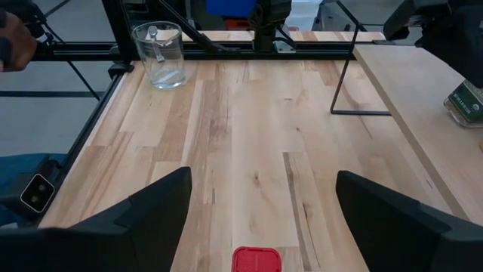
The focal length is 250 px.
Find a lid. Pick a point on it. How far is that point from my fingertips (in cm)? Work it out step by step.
Where the fingertips would meet: at (266, 179), depth ~ 10.9 cm
Lid: at (253, 259), depth ~ 23.9 cm
Ahead = object depth - fingertip depth = 23.9 - 10.9 = 13.0 cm
Right of the fingertips ~ 0.1 cm
Down from the fingertips ~ 10.0 cm
Total distance = sqrt(ahead**2 + right**2 + down**2) = sqrt(13.0**2 + 0.1**2 + 10.0**2) = 16.4 cm
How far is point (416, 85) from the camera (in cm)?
33.6
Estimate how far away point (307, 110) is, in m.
0.53
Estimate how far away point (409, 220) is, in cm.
6.6
